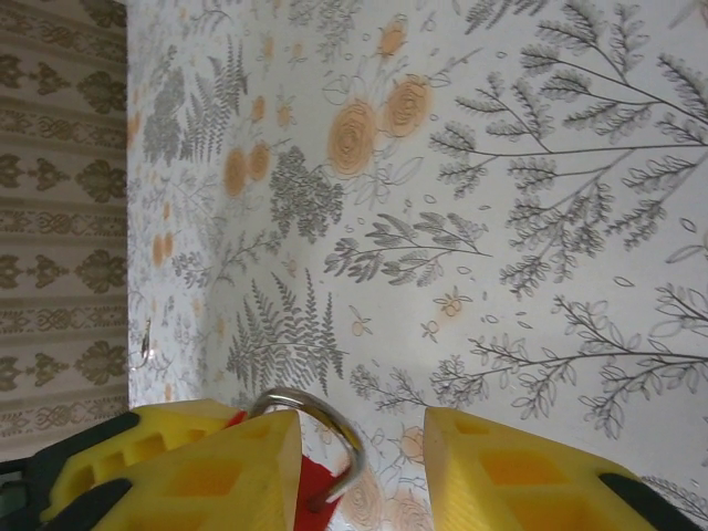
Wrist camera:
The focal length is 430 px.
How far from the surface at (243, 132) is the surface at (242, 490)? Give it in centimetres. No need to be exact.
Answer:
roughly 32 cm
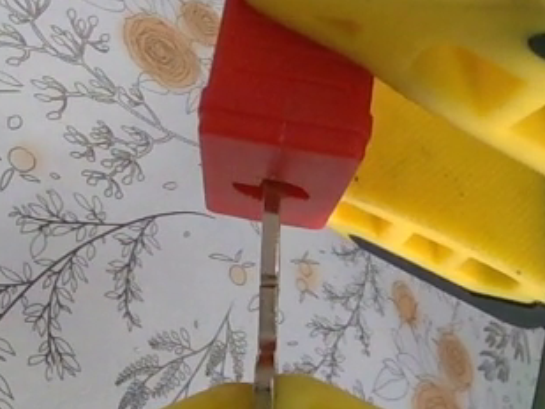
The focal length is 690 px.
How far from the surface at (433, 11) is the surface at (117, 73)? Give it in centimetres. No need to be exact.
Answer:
roughly 22 cm
